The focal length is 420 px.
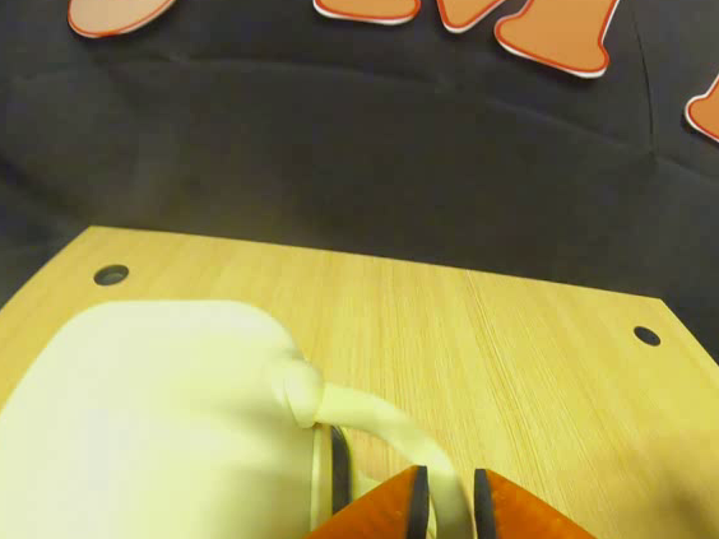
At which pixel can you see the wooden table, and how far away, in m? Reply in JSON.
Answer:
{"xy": [533, 372], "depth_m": 0.482}

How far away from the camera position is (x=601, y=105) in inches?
17.02

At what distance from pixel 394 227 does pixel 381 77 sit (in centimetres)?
25.2

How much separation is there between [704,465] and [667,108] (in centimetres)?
58.4

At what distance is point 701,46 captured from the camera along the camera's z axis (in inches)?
13.16

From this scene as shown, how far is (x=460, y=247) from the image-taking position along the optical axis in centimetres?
62.0

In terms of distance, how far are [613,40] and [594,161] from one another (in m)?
0.208

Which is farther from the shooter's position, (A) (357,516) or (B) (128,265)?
(B) (128,265)

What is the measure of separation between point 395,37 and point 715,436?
768 millimetres

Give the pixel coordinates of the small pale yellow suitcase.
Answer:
(138, 451)

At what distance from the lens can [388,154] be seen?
0.528m

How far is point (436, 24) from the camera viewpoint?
395 mm

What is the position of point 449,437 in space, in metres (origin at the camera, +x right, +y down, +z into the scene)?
(0.086, 0.195, 0.376)

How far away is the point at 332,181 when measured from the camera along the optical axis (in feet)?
1.840

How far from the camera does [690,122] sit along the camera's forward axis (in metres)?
0.419

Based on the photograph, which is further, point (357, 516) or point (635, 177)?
point (635, 177)

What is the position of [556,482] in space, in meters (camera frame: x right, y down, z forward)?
(0.198, 0.257, 0.338)

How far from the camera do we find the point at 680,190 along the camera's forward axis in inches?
19.82

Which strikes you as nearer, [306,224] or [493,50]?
[493,50]
